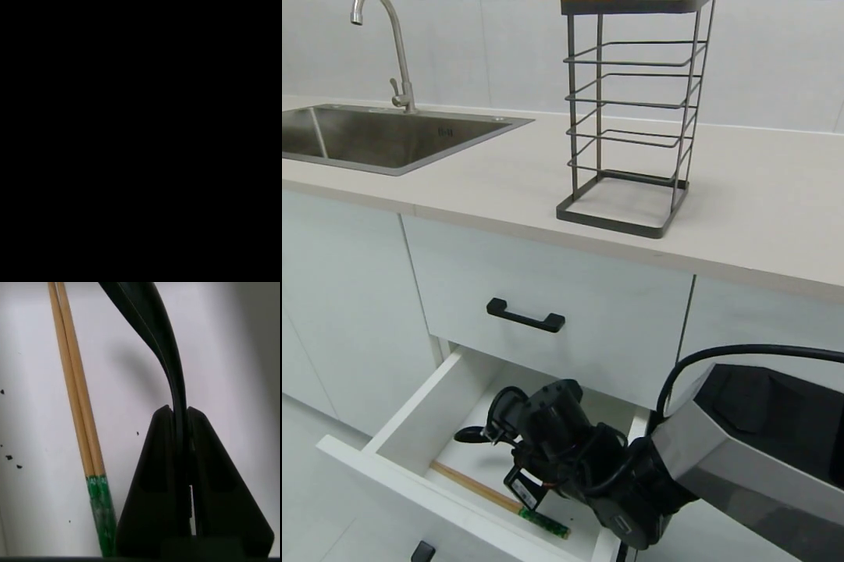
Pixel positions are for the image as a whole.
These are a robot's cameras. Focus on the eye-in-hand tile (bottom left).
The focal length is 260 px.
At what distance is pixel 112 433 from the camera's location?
0.190 metres

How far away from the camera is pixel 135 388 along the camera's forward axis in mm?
194

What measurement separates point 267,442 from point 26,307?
212 millimetres

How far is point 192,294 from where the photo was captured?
207 mm

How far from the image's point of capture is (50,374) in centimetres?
19.2

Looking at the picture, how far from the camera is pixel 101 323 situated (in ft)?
0.646

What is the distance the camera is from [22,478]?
7.28 inches

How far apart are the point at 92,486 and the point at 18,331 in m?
0.126

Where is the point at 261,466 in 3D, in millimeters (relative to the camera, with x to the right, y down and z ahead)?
(96, 35, 194)

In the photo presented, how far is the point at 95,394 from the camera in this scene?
0.630 ft

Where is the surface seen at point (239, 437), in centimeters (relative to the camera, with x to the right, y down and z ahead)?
(7.9, 1.2, 19.7)

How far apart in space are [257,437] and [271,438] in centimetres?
1.2

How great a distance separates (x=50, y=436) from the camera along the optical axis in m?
0.188

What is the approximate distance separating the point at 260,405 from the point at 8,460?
195 millimetres
